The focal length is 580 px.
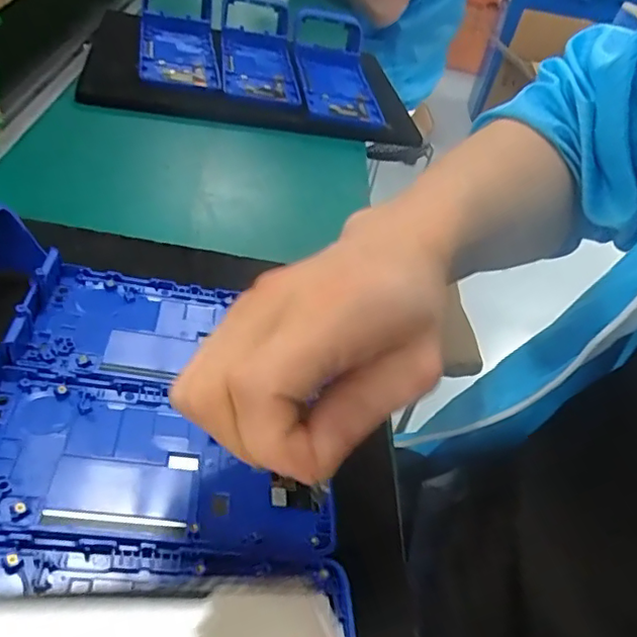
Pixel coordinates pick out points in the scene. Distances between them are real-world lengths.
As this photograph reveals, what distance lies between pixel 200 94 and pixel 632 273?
0.436 meters

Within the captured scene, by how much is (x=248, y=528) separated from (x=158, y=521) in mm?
38

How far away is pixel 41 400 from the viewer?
269mm

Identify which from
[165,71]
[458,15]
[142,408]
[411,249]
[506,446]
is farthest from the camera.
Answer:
[458,15]

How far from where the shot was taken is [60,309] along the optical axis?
1.037 ft

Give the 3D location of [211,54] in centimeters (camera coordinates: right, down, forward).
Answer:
(-12.2, -30.1, 65.5)

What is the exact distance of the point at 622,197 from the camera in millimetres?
335

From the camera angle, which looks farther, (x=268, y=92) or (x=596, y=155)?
(x=268, y=92)

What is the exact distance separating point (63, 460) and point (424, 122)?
1314 mm

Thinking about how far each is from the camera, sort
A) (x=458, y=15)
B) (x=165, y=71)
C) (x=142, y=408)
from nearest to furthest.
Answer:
(x=142, y=408) → (x=165, y=71) → (x=458, y=15)

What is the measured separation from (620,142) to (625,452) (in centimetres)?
16.7

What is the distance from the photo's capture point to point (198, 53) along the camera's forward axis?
2.130 feet

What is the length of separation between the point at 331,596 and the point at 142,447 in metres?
0.105

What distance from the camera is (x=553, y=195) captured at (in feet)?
1.094

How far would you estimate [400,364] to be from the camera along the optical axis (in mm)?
207

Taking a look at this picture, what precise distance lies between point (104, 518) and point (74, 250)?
19.9 centimetres

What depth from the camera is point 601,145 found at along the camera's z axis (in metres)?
0.330

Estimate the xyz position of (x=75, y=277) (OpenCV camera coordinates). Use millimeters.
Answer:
(-141, -24, 332)

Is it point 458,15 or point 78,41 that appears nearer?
point 78,41

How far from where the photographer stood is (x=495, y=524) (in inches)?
13.44

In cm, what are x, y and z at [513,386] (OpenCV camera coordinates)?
(11.5, 4.0, 35.4)

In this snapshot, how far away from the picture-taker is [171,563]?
0.229 m

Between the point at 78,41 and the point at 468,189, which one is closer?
the point at 468,189
